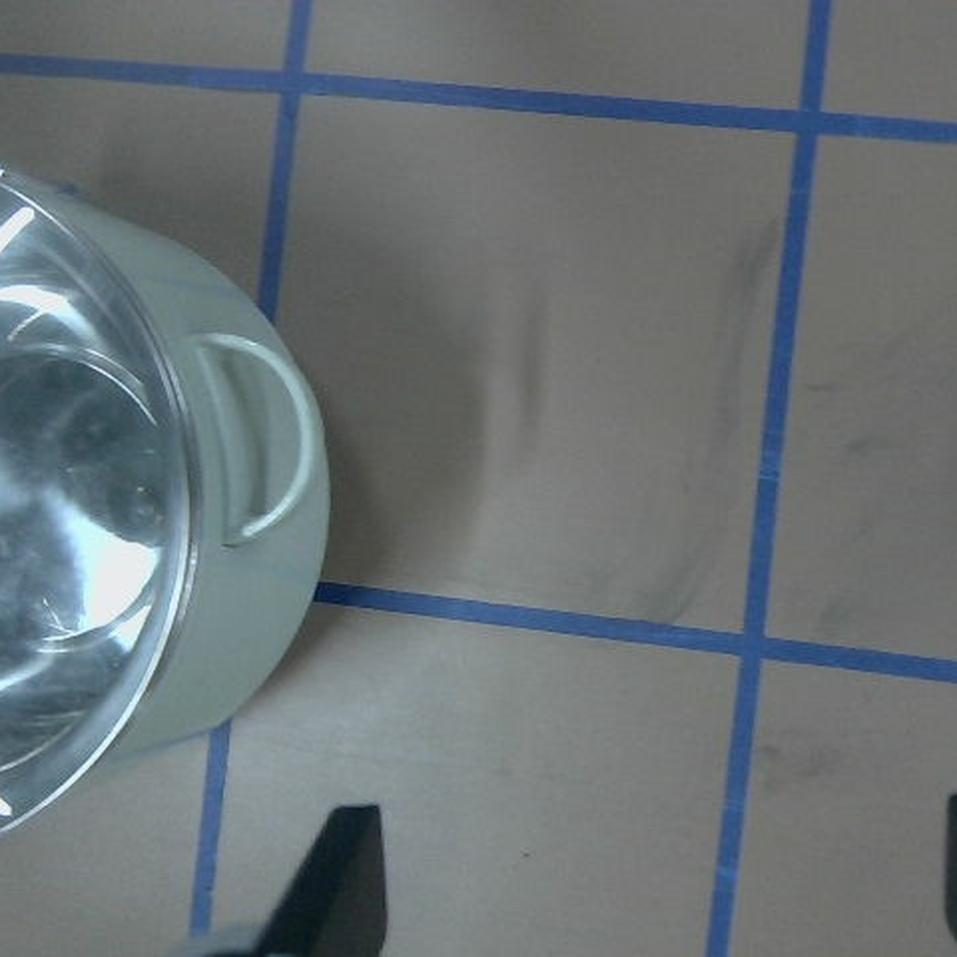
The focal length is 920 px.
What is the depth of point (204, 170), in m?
0.439
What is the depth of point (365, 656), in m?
0.432
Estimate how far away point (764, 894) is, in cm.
41.7
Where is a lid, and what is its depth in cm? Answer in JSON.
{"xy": [68, 477], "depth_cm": 39.8}
